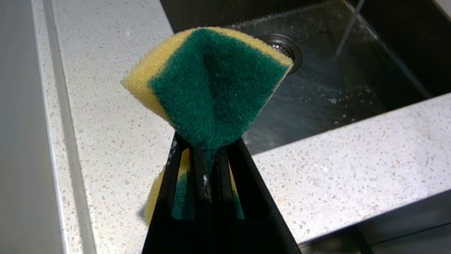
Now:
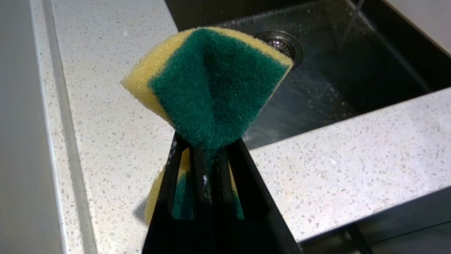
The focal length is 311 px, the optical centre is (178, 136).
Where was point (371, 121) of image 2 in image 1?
[363, 129]
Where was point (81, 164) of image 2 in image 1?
[82, 171]
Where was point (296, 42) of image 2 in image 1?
[296, 46]
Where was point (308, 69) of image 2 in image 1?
[306, 74]
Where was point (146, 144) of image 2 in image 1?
[144, 152]
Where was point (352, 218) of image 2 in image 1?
[342, 224]
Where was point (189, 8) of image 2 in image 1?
[189, 13]
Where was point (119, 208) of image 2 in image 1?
[118, 214]
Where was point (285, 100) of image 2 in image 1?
[284, 105]
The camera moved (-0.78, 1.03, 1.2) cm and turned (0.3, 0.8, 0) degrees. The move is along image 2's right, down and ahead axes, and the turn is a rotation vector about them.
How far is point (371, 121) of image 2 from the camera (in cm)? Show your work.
In image 1: (363, 129)
Lens distortion: small
Without the rotation = (363, 129) rotated by (-0.3, -0.8, 0) degrees = (357, 131)
Shift in x = 357 - 371 = -14 px
Pixels from centre = 357 - 178 = 179 px
Depth = (focal length * move right - pixels from centre * move ahead) / shift = (311 * (-0.78) - 179 * 1.2) / (-14) = (-242.58 - 214.8) / (-14) = -457.38 / (-14) = 32.7 cm
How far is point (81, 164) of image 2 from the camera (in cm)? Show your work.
In image 1: (82, 171)
Lens distortion: small
Without the rotation = (82, 171) rotated by (-0.3, -0.8, 0) degrees = (77, 173)
Shift in y = 173 - 164 = 9 px, too small to triangulate
Depth ≈ 31.8 cm
